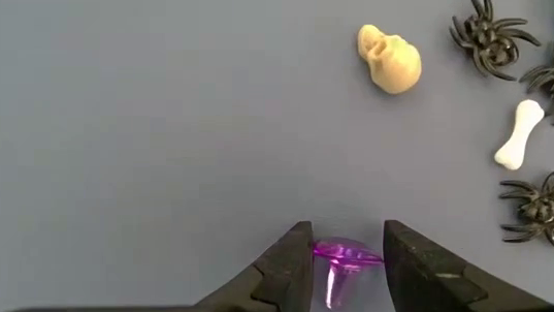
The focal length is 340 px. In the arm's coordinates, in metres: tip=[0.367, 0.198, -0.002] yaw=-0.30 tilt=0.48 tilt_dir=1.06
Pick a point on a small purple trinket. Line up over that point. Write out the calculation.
Small purple trinket: pixel (339, 262)
Where the gripper would land: (346, 241)
Error right in the picture ≈ -0.002 m
Error up in the picture ≈ -0.007 m
Picture right, in the arm's axes = (cos(yaw), sin(yaw)) = (cos(-0.30), sin(-0.30)) = (0.955, -0.296)
Picture up, in the arm's axes = (-sin(yaw), cos(yaw)) = (0.296, 0.955)
Move = error right × picture right + error up × picture up = -0.002 × (0.955, -0.296) + (-0.007) × (0.296, 0.955) = (-0.004, -0.006) m
Target = tip + move = (0.367, 0.198) + (-0.004, -0.006) = (0.363, 0.192) m
Length of the move = √((-0.004)² + (-0.006)²) = 0.007 m
Lined up already (within 0.02 m)? 0.007 < 0.02, so yes
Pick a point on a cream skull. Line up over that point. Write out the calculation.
Cream skull: pixel (390, 59)
Where the gripper would land: (346, 241)
Error right in the picture ≈ 0.012 m
Error up in the picture ≈ 0.056 m
Picture right, in the arm's axes = (cos(yaw), sin(yaw)) = (cos(-0.30), sin(-0.30)) = (0.955, -0.296)
Picture up, in the arm's axes = (-sin(yaw), cos(yaw)) = (0.296, 0.955)
Move = error right × picture right + error up × picture up = 0.012 × (0.955, -0.296) + 0.056 × (0.296, 0.955) = (0.028, 0.050) m
Target = tip + move = (0.367, 0.198) + (0.028, 0.050) = (0.395, 0.248) m
Length of the move = √(0.028² + 0.050²) = 0.057 m
Lined up already (within 0.02 m)? 0.057 ≥ 0.02, so no
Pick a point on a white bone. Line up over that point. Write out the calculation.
White bone: pixel (519, 134)
Where the gripper would land: (346, 241)
Error right in the picture ≈ 0.062 m
Error up in the picture ≈ 0.037 m
Picture right, in the arm's axes = (cos(yaw), sin(yaw)) = (cos(-0.30), sin(-0.30)) = (0.955, -0.296)
Picture up, in the arm's axes = (-sin(yaw), cos(yaw)) = (0.296, 0.955)
Move = error right × picture right + error up × picture up = 0.062 × (0.955, -0.296) + 0.037 × (0.296, 0.955) = (0.070, 0.017) m
Target = tip + move = (0.367, 0.198) + (0.070, 0.017) = (0.437, 0.215) m
Length of the move = √(0.070² + 0.017²) = 0.072 m
Lined up already (within 0.02 m)? 0.072 ≥ 0.02, so no
